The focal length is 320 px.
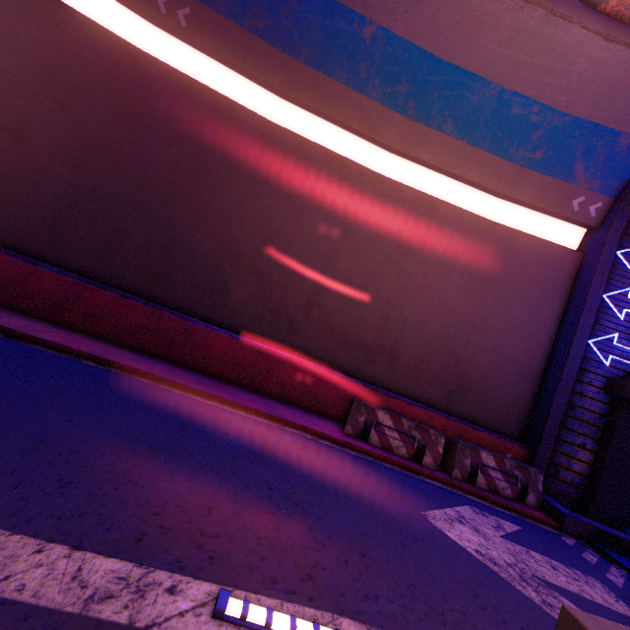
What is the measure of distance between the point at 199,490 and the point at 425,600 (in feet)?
8.75

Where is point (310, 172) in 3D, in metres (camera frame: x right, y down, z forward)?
(-0.14, -4.37, 9.69)

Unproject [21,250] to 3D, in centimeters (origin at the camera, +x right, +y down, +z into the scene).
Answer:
(-746, -164, 800)

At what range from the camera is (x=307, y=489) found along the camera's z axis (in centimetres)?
463

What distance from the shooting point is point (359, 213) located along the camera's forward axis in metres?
9.91

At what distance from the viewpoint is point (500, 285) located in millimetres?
10047

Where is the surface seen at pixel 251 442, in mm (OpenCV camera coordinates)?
(-1120, 2249, 5559)

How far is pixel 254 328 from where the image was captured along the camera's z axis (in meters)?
9.35

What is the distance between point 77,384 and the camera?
5.18m

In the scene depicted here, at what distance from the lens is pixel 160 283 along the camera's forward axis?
29.1 feet

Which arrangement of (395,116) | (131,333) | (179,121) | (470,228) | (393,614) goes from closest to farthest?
(393,614) → (131,333) → (179,121) → (395,116) → (470,228)

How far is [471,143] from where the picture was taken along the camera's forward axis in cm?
959

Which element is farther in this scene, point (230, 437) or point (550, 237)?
point (550, 237)

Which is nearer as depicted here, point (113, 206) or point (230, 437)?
point (230, 437)

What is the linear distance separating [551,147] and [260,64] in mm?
8837

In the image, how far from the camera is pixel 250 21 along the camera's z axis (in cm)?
855

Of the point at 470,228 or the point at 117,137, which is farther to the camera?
the point at 470,228

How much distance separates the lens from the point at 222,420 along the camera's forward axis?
6059mm

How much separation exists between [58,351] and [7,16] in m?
8.43

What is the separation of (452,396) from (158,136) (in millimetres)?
11461

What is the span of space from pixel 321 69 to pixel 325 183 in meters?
3.08

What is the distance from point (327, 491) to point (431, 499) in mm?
2662

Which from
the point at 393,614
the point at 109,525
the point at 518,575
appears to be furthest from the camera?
the point at 518,575
